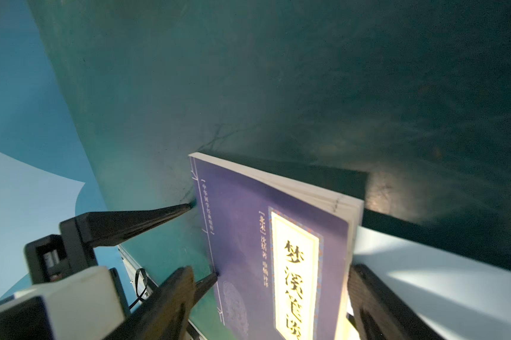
What left-right and up-down translation of the end effector aligns it with the book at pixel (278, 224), leaving depth alone in cm? Reply in plain English.
Roughly 0.7 centimetres right and 1.2 centimetres up.
how much do we shift the wrist sideways to center the fingers on the dark blue cover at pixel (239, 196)
Report lengths in cm. Reply in plain English.
About 1.8 centimetres left, I think.
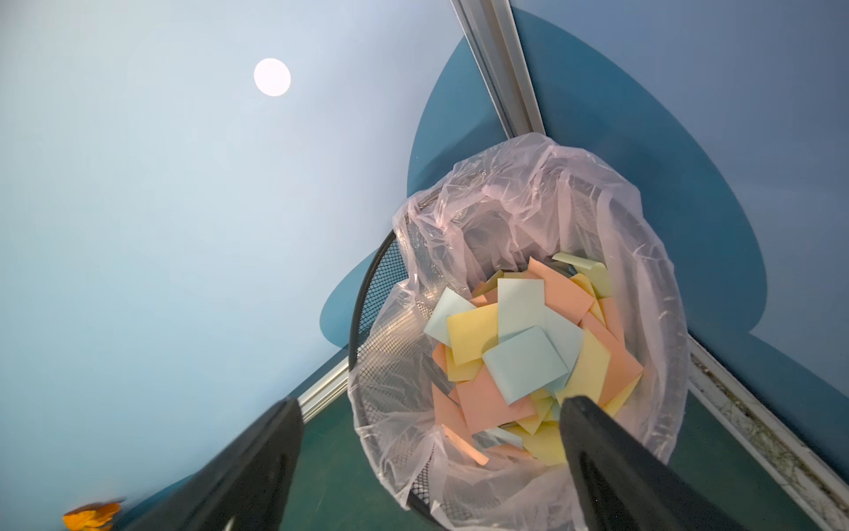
What left-right and up-down translation of the end effector aligns it with the pale plastic bag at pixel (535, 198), leaving depth alone in cm? Reply in plain English.
Roughly 8.5 centimetres right and 2.2 centimetres up.
how much do we shift the wrist sideways to center the fingers on the salmon-pink sticky note at pixel (623, 369)
Report lengths in cm. Reply in plain English.
About 16.7 centimetres right, I think.
